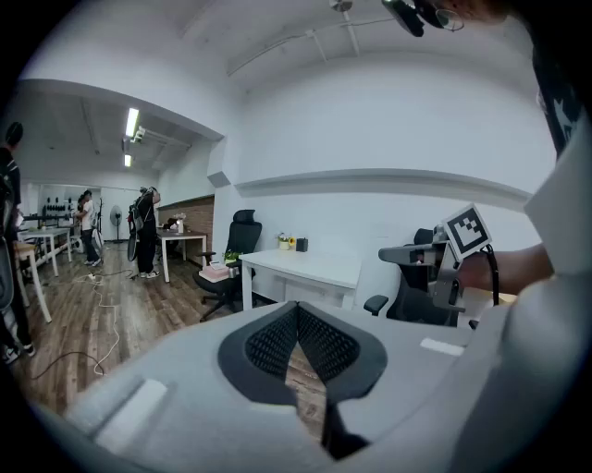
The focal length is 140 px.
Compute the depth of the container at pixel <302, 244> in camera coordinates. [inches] Its depth is about 51.4 in.
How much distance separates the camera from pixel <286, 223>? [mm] Approximately 1493 mm.
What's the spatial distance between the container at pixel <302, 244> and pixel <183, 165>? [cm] That's roughly 379.4 cm.
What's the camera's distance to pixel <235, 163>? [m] It's 1.639 m away.
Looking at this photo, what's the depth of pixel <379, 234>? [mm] 1056 mm, roughly.
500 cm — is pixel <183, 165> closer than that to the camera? yes
